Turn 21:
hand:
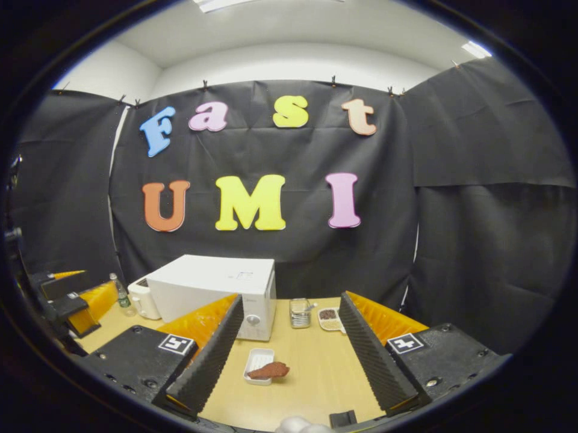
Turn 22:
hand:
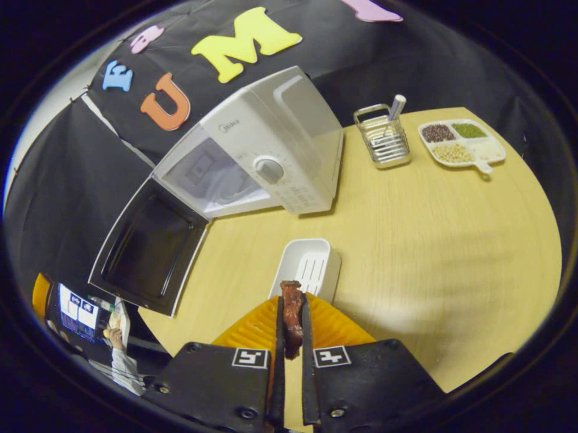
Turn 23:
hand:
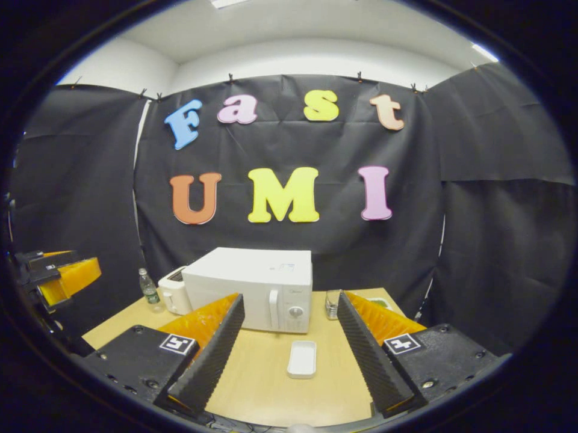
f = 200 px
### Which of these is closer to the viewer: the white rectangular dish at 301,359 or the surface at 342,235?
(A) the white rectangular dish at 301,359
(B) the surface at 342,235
A

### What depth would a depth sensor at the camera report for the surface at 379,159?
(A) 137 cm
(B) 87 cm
B

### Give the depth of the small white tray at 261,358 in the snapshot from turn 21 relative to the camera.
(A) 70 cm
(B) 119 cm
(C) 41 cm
C

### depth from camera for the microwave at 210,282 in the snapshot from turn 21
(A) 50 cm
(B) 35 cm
A

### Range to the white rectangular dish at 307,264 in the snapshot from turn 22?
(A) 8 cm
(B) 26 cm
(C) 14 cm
B

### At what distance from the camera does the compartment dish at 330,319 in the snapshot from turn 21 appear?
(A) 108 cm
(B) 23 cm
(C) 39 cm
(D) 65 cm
D

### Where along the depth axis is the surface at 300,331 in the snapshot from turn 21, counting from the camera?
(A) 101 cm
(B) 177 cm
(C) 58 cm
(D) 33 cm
C

